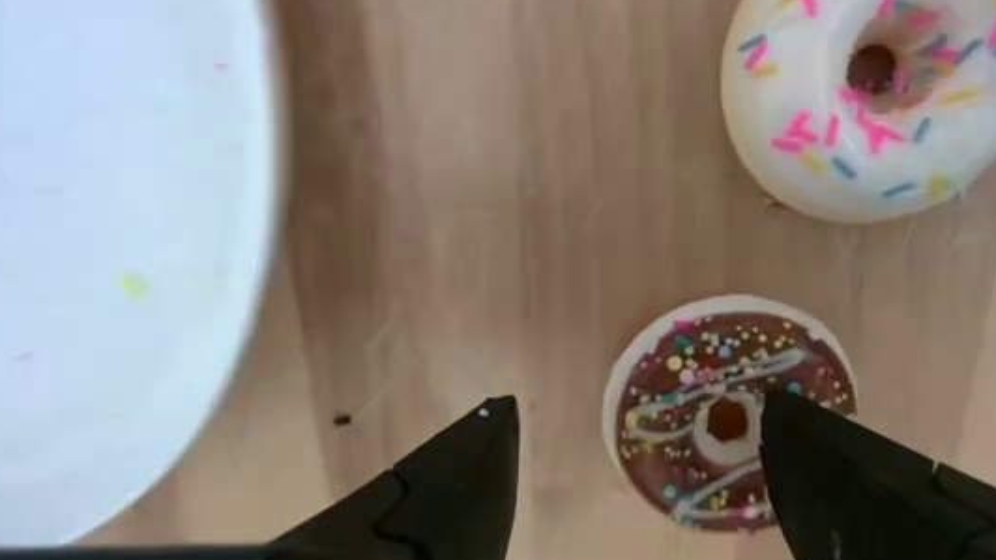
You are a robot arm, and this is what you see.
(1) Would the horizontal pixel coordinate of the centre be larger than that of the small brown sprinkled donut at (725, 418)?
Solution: No.
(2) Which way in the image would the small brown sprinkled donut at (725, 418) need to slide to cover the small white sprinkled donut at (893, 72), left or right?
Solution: Right.
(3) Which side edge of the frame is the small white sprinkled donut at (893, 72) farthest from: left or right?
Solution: Left.
